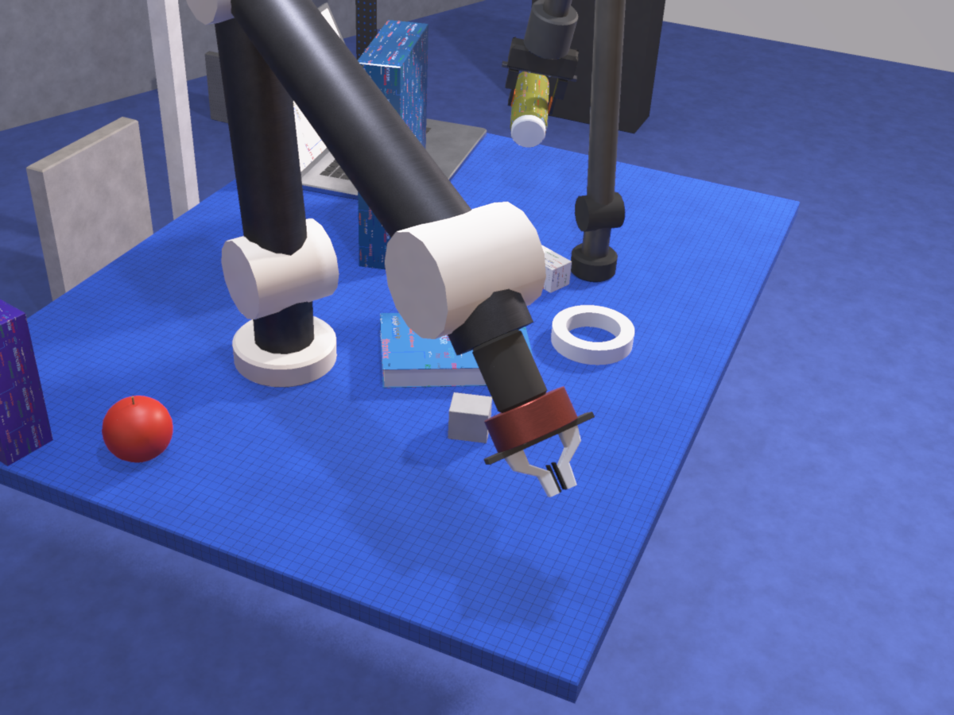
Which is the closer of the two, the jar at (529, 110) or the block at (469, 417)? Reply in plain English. It looks like the block is nearer.
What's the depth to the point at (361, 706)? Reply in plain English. Roughly 2.13 m from the viewpoint.
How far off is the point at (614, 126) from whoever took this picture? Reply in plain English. The depth is 1.57 m.
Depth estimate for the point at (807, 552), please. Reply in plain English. I'd say 2.54 m.
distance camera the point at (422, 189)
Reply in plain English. I'd say 1.03 m.
